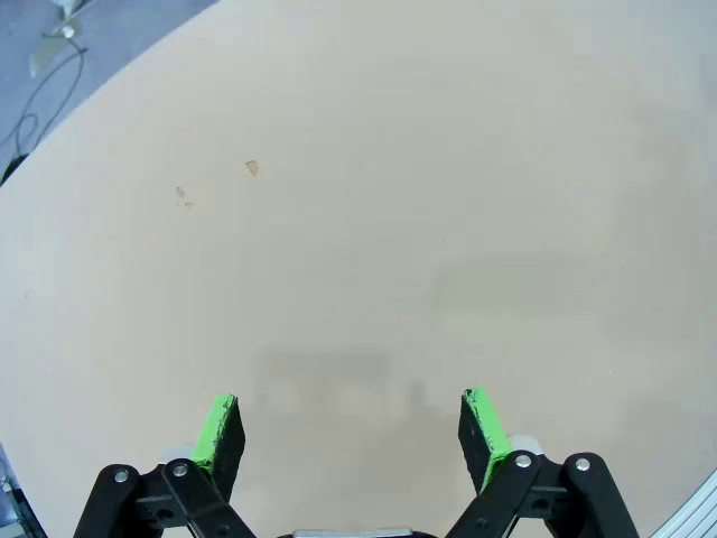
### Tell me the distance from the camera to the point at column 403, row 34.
306 mm.

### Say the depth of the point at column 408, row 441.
271 mm.

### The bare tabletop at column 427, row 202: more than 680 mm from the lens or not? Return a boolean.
False

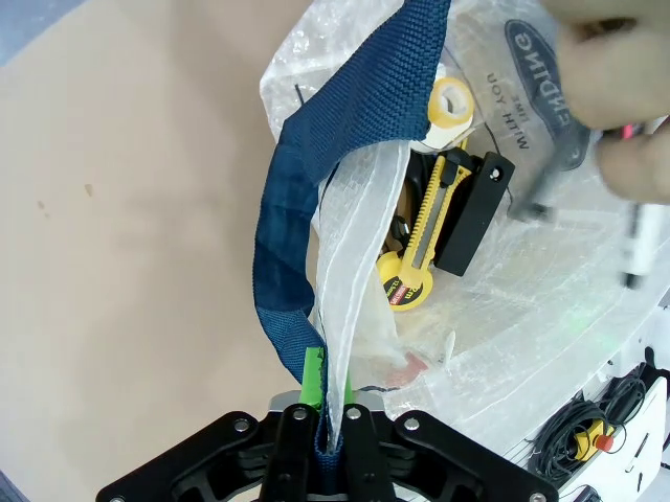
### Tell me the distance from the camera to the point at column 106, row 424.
354 mm.

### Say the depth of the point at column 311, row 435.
91 mm.

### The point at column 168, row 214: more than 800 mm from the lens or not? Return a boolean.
False

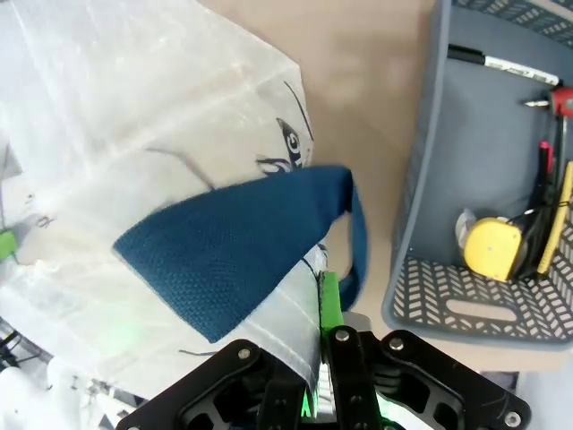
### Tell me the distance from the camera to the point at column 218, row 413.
87 mm.

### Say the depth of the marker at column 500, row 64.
277 mm.

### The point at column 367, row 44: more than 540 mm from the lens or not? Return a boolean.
False

